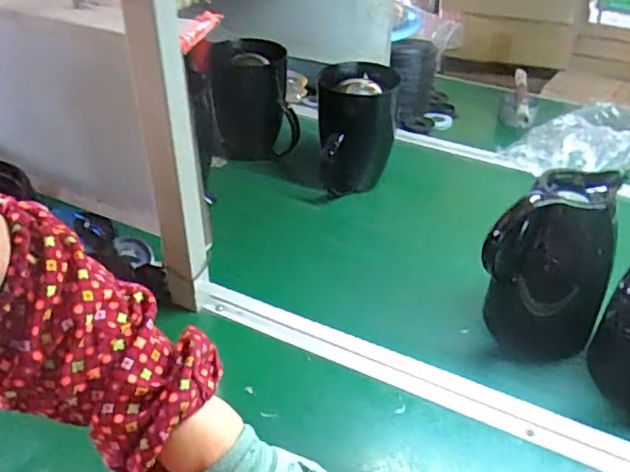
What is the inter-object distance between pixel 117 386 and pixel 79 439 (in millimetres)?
211

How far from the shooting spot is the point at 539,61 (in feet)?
5.598

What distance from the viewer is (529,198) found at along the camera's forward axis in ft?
1.932

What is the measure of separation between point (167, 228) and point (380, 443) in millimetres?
331

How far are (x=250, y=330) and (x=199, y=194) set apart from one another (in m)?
0.174

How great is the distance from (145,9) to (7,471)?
1.436 feet

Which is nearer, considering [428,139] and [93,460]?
[93,460]

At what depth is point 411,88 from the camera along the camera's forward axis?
43.87 inches

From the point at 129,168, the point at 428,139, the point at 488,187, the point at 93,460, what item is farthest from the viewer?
the point at 428,139

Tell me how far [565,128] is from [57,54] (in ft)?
2.975

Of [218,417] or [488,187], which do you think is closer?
[218,417]

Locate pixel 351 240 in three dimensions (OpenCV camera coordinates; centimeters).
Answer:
(5.5, 0.6, 87.3)

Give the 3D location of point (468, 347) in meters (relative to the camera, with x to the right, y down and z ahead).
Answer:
(0.186, 0.134, 0.701)

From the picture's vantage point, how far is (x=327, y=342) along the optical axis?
682mm

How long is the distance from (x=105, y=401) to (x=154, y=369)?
3.6 cm

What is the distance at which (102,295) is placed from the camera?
0.392 m

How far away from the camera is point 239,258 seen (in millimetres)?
855

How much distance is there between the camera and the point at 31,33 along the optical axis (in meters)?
0.655

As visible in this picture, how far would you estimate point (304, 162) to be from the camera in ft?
3.378

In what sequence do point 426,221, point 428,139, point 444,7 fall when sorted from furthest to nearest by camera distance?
point 444,7
point 428,139
point 426,221

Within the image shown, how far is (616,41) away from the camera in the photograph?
81.20 inches

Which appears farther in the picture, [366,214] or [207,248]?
[366,214]

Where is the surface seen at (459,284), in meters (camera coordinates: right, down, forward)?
(0.191, 0.064, 0.760)
